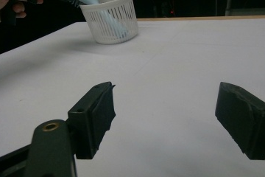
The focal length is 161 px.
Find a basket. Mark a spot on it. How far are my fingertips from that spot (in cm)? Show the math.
Where the fingertips would meet: at (164, 97), depth ≈ 11.2 cm
Basket: at (110, 19), depth ≈ 34.8 cm
Forward = object depth - fingertip depth = 34.8 - 11.2 = 23.6 cm
Right of the fingertips ≈ -9.9 cm
Down from the fingertips ≈ -15.7 cm
Distance = √(forward² + right² + down²) = √(23.6² + (-9.9)² + (-15.7)²) = 30.0 cm
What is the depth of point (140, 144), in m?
0.162
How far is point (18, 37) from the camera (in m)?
0.657
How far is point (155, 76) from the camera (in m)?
0.252
